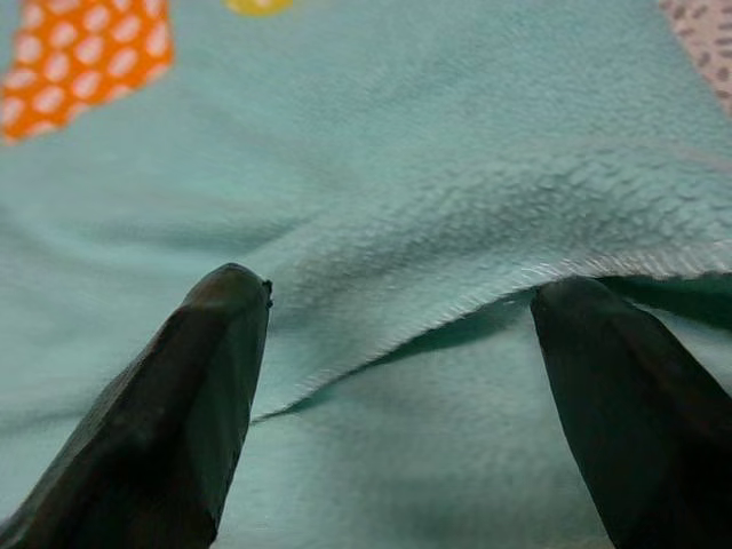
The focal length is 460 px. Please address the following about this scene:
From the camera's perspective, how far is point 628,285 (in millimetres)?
101

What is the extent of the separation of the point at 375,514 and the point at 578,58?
13.3 centimetres

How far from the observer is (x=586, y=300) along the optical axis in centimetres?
8.2

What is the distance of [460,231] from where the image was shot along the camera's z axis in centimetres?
10.9

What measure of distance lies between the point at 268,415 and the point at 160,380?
75 mm

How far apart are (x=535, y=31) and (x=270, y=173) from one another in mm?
95

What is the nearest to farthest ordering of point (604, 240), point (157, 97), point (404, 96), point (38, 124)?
point (604, 240)
point (404, 96)
point (157, 97)
point (38, 124)

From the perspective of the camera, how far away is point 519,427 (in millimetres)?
104

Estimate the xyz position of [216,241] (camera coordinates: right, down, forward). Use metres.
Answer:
(-0.051, -0.010, 0.159)

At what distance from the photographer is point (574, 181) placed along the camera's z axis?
0.095 meters

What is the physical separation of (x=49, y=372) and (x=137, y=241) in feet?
0.185

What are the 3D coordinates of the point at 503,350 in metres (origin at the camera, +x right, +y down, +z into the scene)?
(0.032, 0.018, 0.109)

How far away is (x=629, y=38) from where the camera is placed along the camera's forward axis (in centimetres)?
12.9

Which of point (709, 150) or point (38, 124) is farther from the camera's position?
point (38, 124)

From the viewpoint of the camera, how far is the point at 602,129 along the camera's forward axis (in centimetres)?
11.8

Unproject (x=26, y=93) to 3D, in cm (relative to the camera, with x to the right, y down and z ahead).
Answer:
(-20.2, -10.5, 27.7)

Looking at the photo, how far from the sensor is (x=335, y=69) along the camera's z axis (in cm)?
17.3

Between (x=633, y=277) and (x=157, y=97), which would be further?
(x=157, y=97)

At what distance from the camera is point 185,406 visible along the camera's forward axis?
60 millimetres

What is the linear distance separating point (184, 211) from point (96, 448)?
13.2 centimetres

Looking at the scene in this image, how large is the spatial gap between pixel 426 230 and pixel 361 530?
76 millimetres

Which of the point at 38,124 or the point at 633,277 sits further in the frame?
the point at 38,124

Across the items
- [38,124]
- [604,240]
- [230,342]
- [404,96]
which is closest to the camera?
[230,342]
